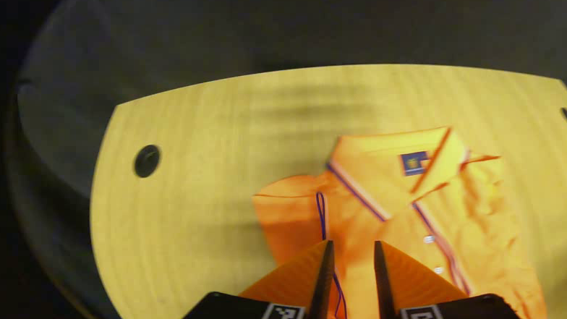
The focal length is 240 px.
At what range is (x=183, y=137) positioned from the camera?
308 mm

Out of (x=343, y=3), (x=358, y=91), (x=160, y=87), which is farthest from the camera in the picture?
(x=160, y=87)

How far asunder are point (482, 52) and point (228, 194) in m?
0.477

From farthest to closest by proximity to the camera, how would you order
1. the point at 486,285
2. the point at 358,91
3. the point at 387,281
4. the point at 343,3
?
1. the point at 358,91
2. the point at 343,3
3. the point at 486,285
4. the point at 387,281

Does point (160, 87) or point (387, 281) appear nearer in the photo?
point (387, 281)

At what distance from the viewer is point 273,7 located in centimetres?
23.7

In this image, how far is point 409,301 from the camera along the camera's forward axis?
0.069m

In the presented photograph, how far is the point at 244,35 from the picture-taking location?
284mm

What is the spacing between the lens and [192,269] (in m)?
0.220

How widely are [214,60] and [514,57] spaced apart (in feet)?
1.831

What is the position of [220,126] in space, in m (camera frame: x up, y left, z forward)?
(0.047, 0.087, 0.302)

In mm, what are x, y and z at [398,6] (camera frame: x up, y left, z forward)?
(231, -131, 212)

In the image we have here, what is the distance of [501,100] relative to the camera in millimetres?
243

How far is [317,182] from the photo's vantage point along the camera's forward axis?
0.239 meters

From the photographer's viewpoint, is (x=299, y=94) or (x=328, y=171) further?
(x=299, y=94)

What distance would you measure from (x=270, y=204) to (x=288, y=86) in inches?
7.41

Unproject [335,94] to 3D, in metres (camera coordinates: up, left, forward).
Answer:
(0.101, -0.067, 0.297)

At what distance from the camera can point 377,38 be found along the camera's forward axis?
0.276 metres

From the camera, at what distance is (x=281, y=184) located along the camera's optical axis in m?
0.246

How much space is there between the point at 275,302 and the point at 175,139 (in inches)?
11.34

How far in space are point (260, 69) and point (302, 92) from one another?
99 millimetres

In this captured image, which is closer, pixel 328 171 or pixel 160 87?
pixel 328 171

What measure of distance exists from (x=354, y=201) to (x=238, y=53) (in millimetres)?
288
